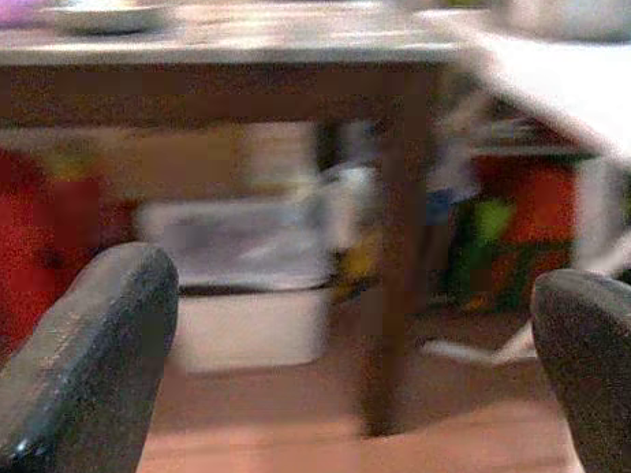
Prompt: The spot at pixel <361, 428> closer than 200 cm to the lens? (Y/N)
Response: Y.

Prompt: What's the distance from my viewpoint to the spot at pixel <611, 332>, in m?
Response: ~0.077 m.

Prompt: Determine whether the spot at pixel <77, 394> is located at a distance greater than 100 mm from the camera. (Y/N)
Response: N.

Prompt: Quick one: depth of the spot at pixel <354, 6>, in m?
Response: ~0.886 m.

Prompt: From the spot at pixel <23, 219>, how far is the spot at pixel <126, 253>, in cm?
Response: ~90.9 cm.

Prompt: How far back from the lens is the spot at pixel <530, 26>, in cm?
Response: ~72.6 cm.

